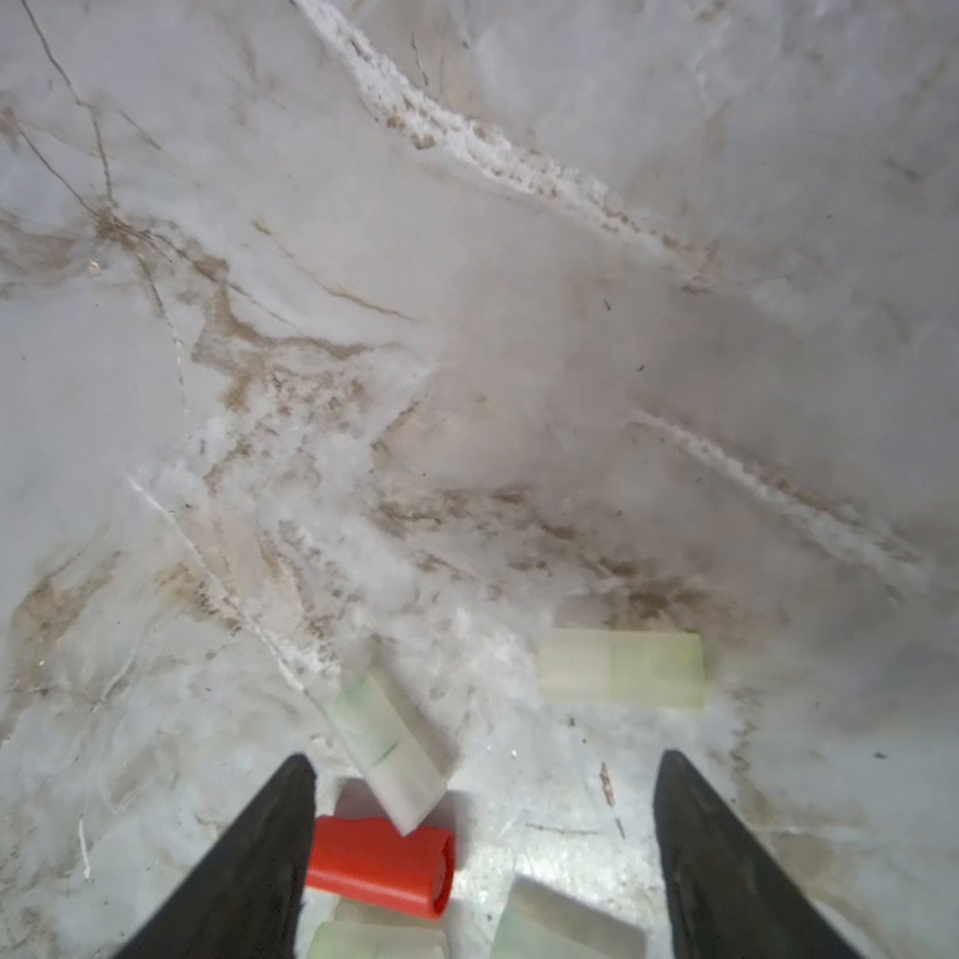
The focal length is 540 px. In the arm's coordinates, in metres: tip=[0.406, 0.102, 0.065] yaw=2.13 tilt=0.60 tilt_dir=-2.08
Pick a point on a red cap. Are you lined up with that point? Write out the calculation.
Red cap: at (379, 862)
Going straight down, the gripper lands at: (534, 697)
Gap right in the picture ≈ -0.038 m
Gap up in the picture ≈ -0.038 m
Picture right, in the arm's axes = (cos(yaw), sin(yaw)) = (cos(2.13), sin(2.13)) = (-0.531, 0.848)
Picture up, in the arm's axes = (-sin(yaw), cos(yaw)) = (-0.848, -0.531)
Move = gap right × picture right + gap up × picture up = -0.038 × (-0.531, 0.848) + (-0.038) × (-0.848, -0.531) = (0.052, -0.012) m
Target = tip + move = (0.406, 0.102) + (0.052, -0.012) = (0.458, 0.090) m
Length of the move = √(0.052² + (-0.012)²) = 0.053 m
Lined up (within 0.02 m)? 0.053 ≥ 0.02, so no
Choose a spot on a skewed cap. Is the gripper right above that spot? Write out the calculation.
Skewed cap: at (385, 743)
Going straight down, the gripper lands at: (534, 697)
Gap right in the picture ≈ -0.037 m
Gap up in the picture ≈ -0.011 m
Picture right, in the arm's axes = (cos(yaw), sin(yaw)) = (cos(2.13), sin(2.13)) = (-0.531, 0.848)
Picture up, in the arm's axes = (-sin(yaw), cos(yaw)) = (-0.848, -0.531)
Move = gap right × picture right + gap up × picture up = -0.037 × (-0.531, 0.848) + (-0.011) × (-0.848, -0.531) = (0.029, -0.026) m
Target = tip + move = (0.406, 0.102) + (0.029, -0.026) = (0.435, 0.076) m
Length of the move = √(0.029² + (-0.026)²) = 0.039 m
Lined up (within 0.02 m)? 0.039 ≥ 0.02, so no
